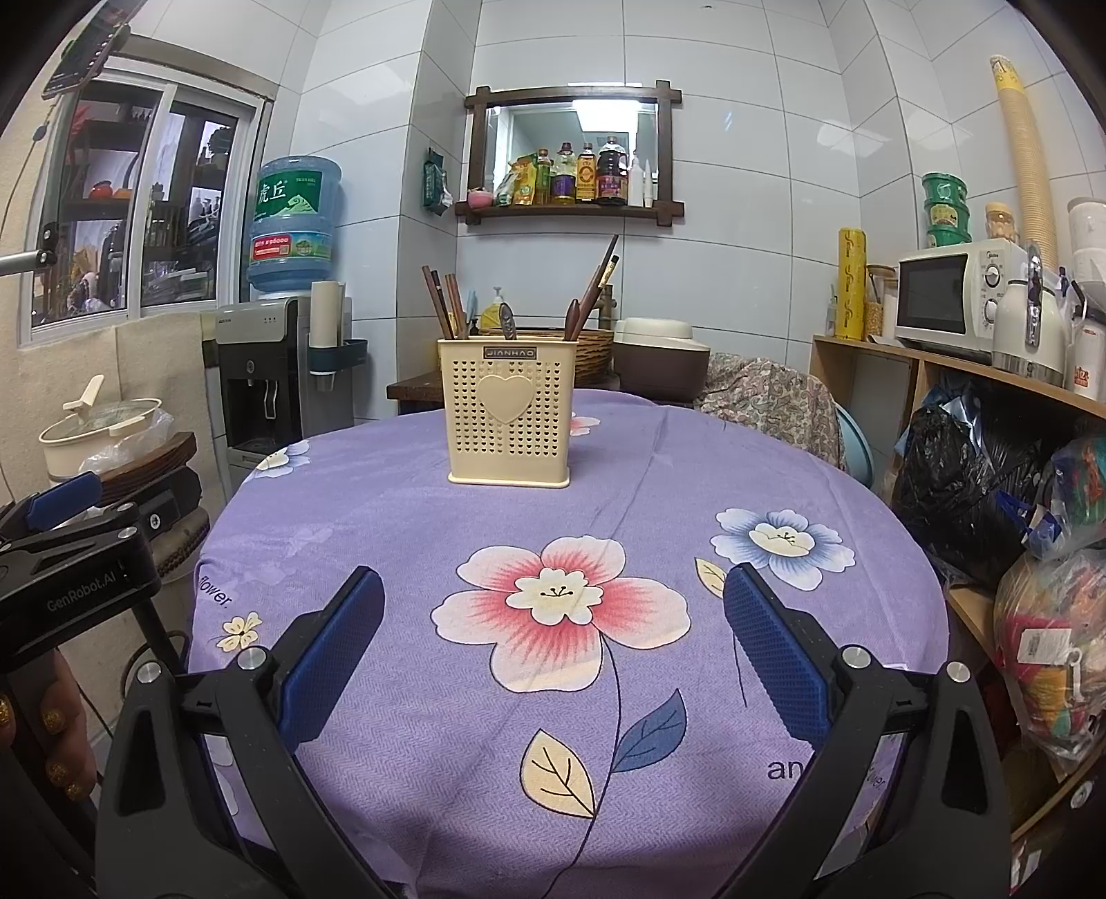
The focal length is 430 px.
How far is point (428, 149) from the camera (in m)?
1.054
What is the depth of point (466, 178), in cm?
129.2
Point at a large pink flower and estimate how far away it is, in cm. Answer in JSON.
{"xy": [543, 610], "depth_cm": 26.4}
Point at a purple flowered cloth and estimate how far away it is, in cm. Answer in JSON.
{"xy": [554, 719], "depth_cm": 17.8}
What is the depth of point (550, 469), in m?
0.451
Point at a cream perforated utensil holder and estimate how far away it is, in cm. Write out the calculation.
Pixel: (509, 391)
Edges: (500, 484), (507, 341)
Apparent span = √((507 − 500)² + (484 − 341)²) = 143 px
Actual span ≈ 15.2 cm
Distance = focal length × actual span ÷ apparent span = 430 × 15.2 ÷ 143 = 45.7 cm
